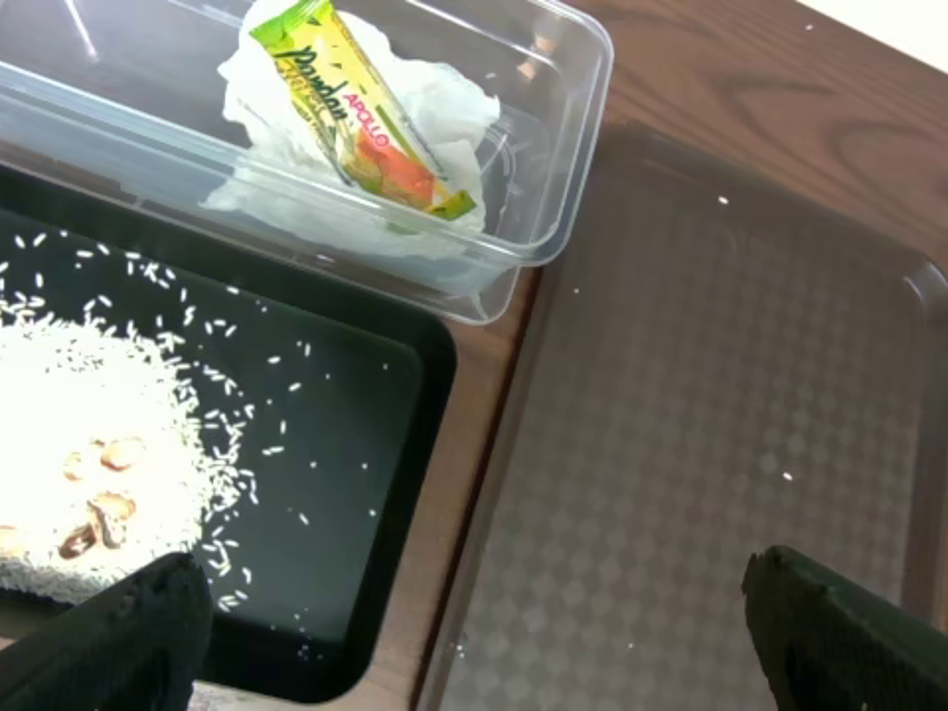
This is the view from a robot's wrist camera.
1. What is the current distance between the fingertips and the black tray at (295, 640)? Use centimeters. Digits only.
25.7
